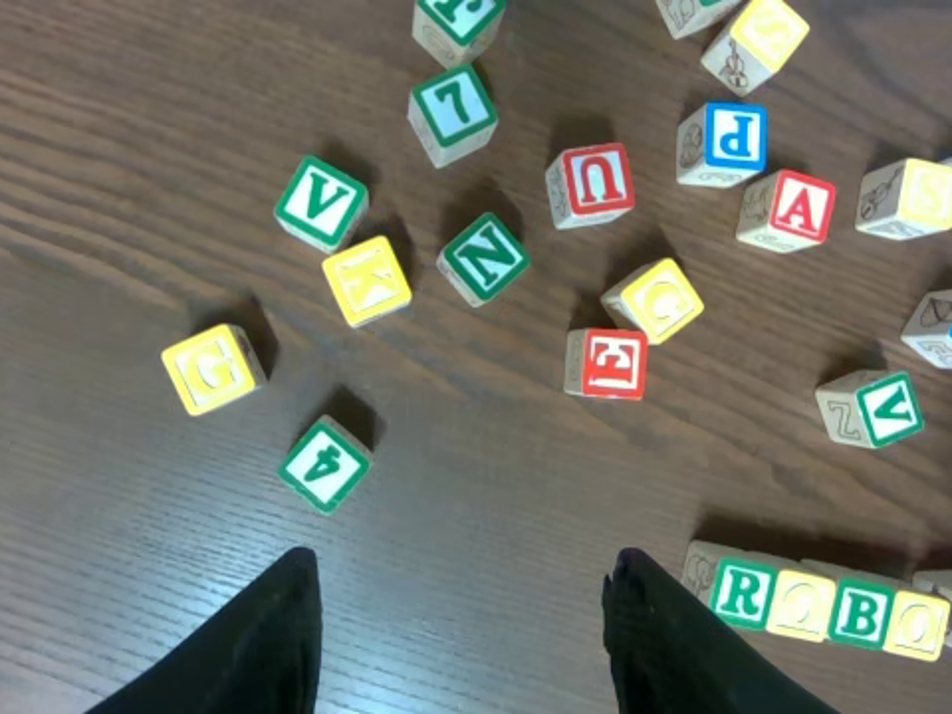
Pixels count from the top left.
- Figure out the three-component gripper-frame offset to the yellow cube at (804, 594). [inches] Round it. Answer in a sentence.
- It's 6 inches to the right, 6 inches down and 6 inches forward.
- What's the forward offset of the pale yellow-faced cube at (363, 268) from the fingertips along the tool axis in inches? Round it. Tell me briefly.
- Approx. 8 inches.
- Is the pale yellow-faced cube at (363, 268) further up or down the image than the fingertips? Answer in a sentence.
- In the image, the pale yellow-faced cube at (363, 268) appears further up.
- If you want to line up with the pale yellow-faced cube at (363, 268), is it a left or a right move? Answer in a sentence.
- For the pale yellow-faced cube at (363, 268), it's left.
